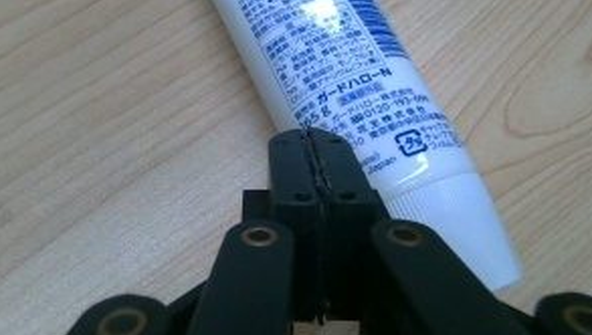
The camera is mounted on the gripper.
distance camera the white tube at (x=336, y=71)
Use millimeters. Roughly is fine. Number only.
114

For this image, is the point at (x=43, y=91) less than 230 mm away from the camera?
yep

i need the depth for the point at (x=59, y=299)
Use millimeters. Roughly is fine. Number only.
117

